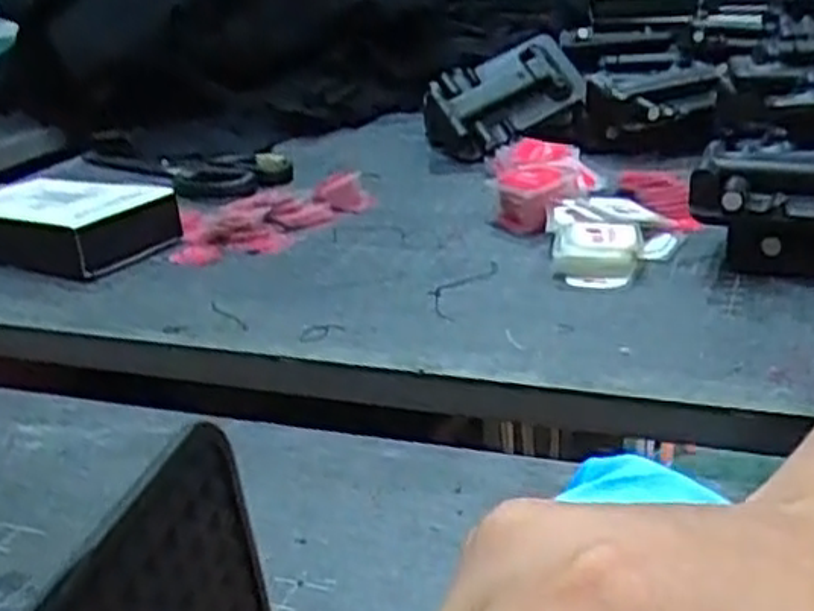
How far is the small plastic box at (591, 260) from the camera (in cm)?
45.6
